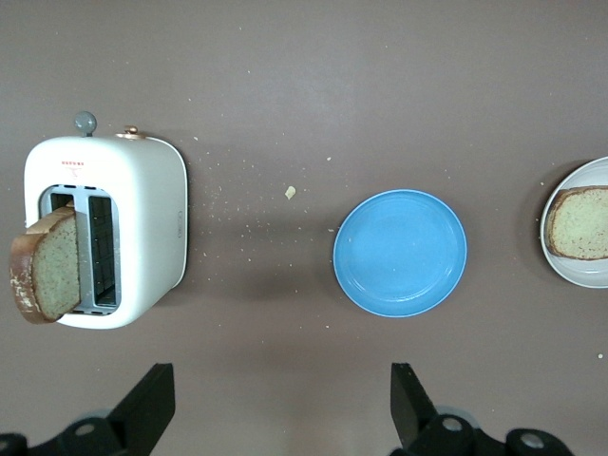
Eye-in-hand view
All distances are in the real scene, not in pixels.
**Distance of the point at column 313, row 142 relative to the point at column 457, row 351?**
412 millimeters.

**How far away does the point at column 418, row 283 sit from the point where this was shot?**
574 millimeters.

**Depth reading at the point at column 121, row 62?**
514 millimeters.

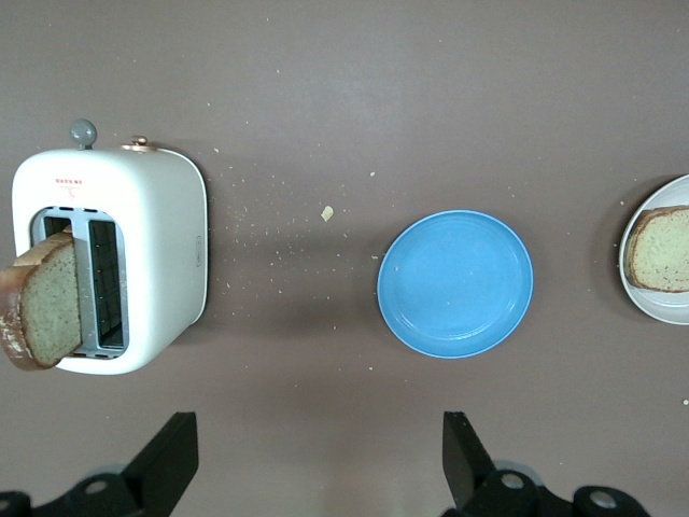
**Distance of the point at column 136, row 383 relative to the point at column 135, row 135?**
348 millimeters.

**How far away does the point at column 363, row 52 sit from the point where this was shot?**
486 millimeters.

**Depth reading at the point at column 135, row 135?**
514 millimeters.

